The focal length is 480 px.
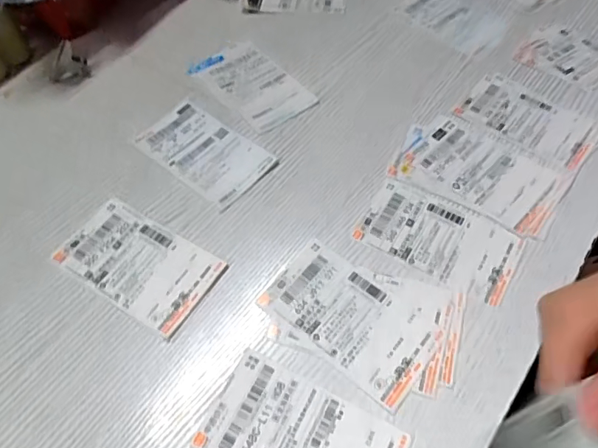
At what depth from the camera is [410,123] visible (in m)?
0.48

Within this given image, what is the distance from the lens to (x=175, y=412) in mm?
331

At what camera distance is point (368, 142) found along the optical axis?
0.47 meters

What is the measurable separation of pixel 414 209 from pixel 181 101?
0.869 ft

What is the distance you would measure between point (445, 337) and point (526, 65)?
13.22 inches

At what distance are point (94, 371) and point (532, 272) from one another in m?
0.35

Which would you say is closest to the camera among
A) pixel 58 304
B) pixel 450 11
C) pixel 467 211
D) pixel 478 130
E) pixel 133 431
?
pixel 133 431

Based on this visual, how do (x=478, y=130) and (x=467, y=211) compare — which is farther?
(x=478, y=130)

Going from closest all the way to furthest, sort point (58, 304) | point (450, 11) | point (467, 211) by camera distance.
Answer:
point (58, 304)
point (467, 211)
point (450, 11)

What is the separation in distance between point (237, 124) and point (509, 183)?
0.27m

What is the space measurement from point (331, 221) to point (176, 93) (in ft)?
0.74

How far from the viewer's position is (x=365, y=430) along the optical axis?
0.32 m

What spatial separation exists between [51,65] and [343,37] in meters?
0.32

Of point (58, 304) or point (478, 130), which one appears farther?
point (478, 130)

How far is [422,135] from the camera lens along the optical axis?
46.7 centimetres

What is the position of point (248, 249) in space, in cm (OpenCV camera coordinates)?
(-4.2, 2.1, 40.2)

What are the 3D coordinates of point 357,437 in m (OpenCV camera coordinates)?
(0.040, 0.144, 0.320)

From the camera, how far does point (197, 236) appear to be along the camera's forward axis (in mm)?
408

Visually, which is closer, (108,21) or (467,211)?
(467,211)

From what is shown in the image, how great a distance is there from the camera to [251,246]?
1.327ft

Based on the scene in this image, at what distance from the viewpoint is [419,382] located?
33.8 centimetres

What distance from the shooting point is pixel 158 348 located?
35.6 cm

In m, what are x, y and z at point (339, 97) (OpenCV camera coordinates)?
(0.042, -0.132, 0.498)
